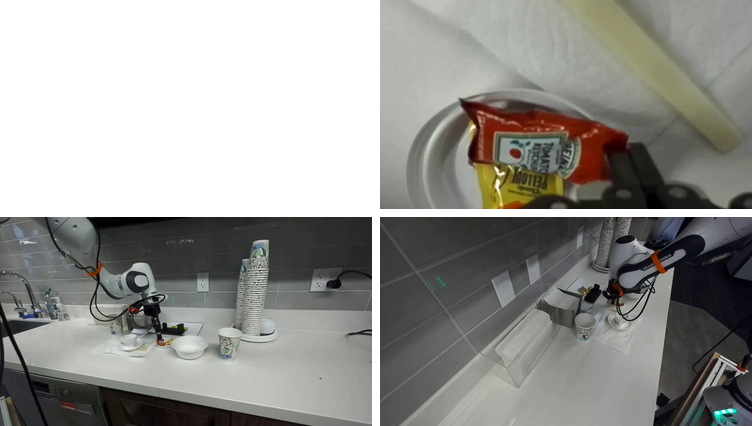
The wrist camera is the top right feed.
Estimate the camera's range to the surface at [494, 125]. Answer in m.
0.16 m.
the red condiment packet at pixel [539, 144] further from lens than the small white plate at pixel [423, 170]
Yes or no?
No.
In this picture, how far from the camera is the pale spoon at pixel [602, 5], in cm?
16 cm.
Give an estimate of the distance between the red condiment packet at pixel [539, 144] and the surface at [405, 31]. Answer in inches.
3 in.
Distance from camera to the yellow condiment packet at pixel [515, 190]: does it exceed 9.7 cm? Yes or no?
Yes.
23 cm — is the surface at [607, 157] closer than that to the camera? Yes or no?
Yes.
